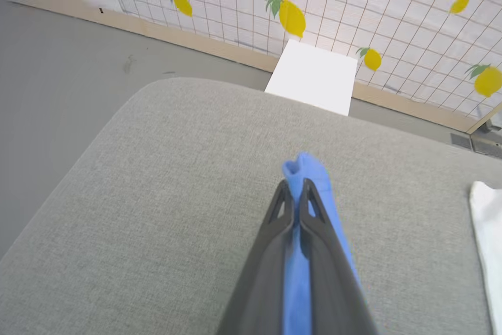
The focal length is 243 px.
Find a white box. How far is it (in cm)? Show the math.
Pixel: (312, 74)
Opposite edges: (277, 64), (353, 87)
Apparent span = sqrt((353 - 277)^2 + (87 - 64)^2) = 79 px
Actual span: about 22.2 cm
Depth = focal length * actual span / apparent span = 243 * 22.2 / 79 = 68.3 cm
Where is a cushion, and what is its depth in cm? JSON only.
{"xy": [145, 197], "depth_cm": 23.2}
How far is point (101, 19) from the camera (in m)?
0.853
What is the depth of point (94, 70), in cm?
78.5
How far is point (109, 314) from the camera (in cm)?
18.3
